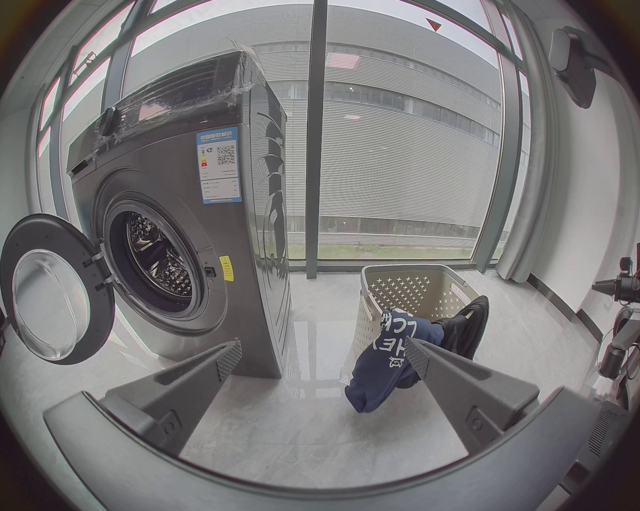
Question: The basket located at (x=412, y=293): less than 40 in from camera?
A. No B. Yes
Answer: B.

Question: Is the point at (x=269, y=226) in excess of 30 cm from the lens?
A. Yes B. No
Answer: A.

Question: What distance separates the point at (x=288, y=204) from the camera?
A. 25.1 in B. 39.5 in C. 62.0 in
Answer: B.

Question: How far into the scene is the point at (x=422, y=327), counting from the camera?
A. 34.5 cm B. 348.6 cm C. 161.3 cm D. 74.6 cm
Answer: A.

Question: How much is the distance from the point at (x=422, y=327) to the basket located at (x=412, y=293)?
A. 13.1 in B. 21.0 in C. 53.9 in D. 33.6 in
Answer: A.

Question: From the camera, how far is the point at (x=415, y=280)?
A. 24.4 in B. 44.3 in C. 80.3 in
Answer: A.

